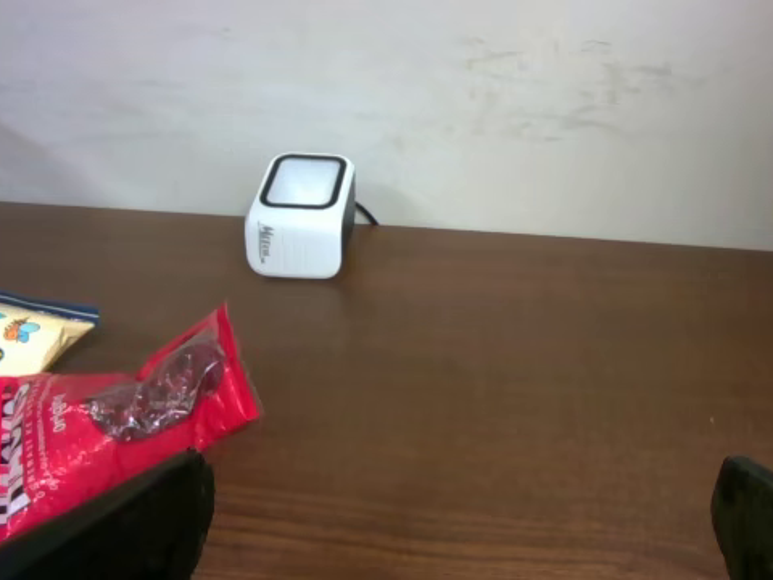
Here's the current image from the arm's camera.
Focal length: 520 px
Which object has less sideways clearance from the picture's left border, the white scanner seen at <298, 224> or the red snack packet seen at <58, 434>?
The red snack packet.
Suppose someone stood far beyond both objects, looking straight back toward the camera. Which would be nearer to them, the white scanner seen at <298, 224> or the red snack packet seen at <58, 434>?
The white scanner.
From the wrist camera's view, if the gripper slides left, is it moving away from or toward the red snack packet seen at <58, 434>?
Toward.
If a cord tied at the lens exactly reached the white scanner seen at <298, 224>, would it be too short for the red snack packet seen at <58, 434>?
No.
